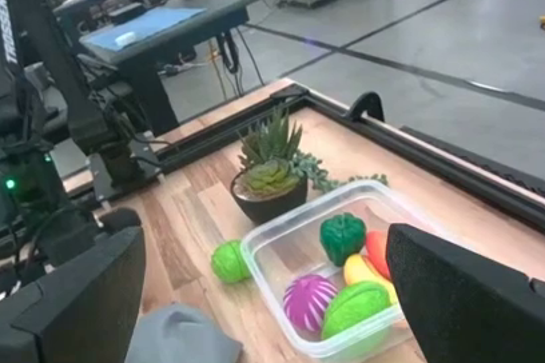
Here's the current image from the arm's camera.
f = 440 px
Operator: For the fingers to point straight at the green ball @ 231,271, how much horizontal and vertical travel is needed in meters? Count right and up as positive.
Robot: -0.005, -0.229
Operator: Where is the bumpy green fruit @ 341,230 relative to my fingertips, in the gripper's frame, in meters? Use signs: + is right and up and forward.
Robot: 0.109, -0.166, 0.306
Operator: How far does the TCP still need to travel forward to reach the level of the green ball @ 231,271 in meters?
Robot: 0.324
